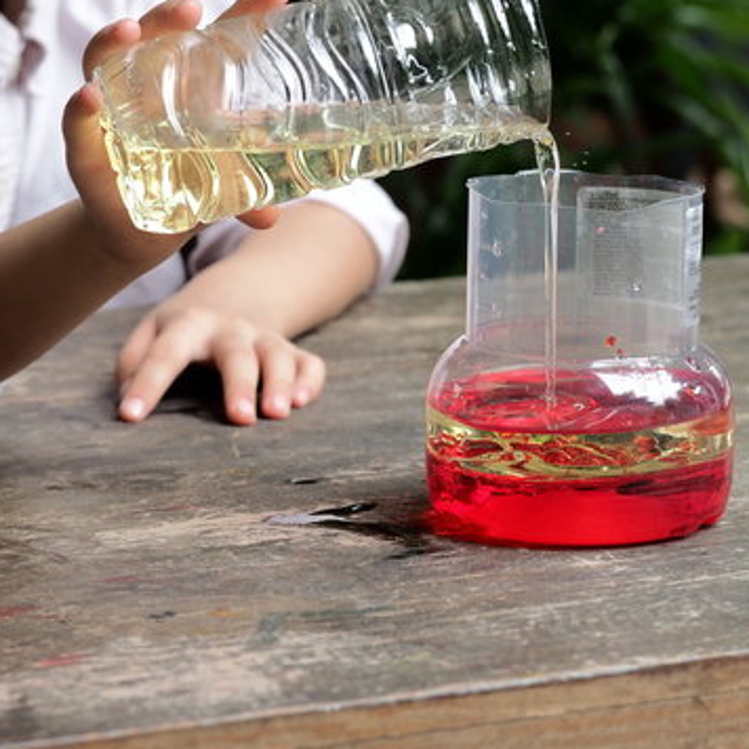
Going straight from the red liquid at pixel 579,457 to the yellow oil in bottle at pixel 274,167 covers 16.1 cm.
The straight-line distance between the glass flask at pixel 579,369 and the pouring liquid stream at pixel 550,261 is 4.2 cm.
The red liquid sits 94.5 cm from the camera.
